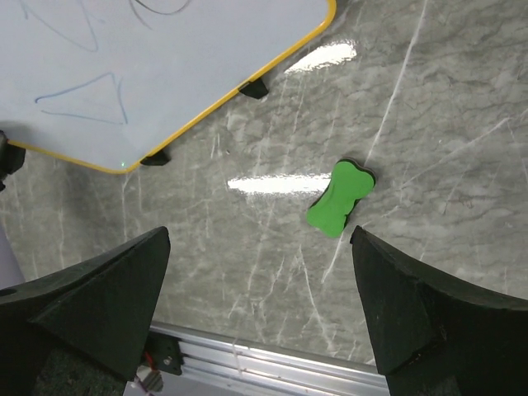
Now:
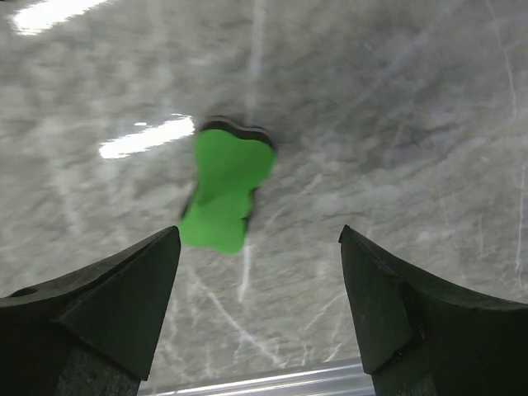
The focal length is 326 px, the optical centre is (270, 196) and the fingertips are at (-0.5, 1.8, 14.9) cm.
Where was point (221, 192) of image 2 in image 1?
[339, 196]
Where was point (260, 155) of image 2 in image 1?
[366, 181]
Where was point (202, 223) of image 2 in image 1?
[321, 212]
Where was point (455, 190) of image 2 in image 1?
[487, 243]
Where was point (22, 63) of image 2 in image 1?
[269, 112]
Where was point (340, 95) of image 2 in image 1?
[419, 162]
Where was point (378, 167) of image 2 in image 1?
[435, 211]
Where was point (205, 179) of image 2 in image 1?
[333, 186]
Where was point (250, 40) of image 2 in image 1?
[379, 125]
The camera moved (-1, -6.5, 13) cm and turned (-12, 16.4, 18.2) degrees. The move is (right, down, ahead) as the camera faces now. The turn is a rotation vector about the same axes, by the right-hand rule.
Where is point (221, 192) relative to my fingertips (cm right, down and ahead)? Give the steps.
In image 1: (339, 196)
Lens distortion: small
Without the rotation = (339, 196) rotated by (12, -16.4, -18.2) degrees = (232, 121)
Shift in y = 121 − 192 = -71 px
Pixels from centre = 121 − 196 = -75 px
Depth = (focal length × move down − pixels from centre × move ahead) / shift = (326 × (-6.5) − (-75) × 13) / (-71) = (-2119 − (-975)) / (-71) = -1144 / (-71) = 16.1 cm
Right of the camera = (x − centre x) × depth / focal length = (221 − 270) × 16.1 / 326 = -2.4 cm
Down from the camera = (y − centre y) × depth / focal length = (192 − 196) × 16.1 / 326 = -0.2 cm
Offset = (right, down, depth) − fingertips = (-2.4, -0.2, 16.1) − (-0.5, 1.8, 14.9) = (-1.9, -2.0, 1.2) cm
Is that point where the fingertips would close? no
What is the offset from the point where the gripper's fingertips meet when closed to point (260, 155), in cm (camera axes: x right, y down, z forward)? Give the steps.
In image 1: (366, 181)
Lens distortion: small
Without the rotation = (366, 181) rotated by (12, -16.4, -18.2) degrees = (253, 99)
Shift in y = 99 − 155 = -56 px
Pixels from centre = 99 − 196 = -97 px
Depth = (focal length × move down − pixels from centre × move ahead) / shift = (326 × (-6.5) − (-97) × 13) / (-56) = (-2119 − (-1261)) / (-56) = -858 / (-56) = 15.3 cm
Right of the camera = (x − centre x) × depth / focal length = (260 − 270) × 15.3 / 326 = -0.5 cm
Down from the camera = (y − centre y) × depth / focal length = (155 − 196) × 15.3 / 326 = -1.9 cm
Offset = (right, down, depth) − fingertips = (-0.5, -1.9, 15.3) − (-0.5, 1.8, 14.9) = (0.0, -3.7, 0.4) cm
Is that point where the fingertips would close? no
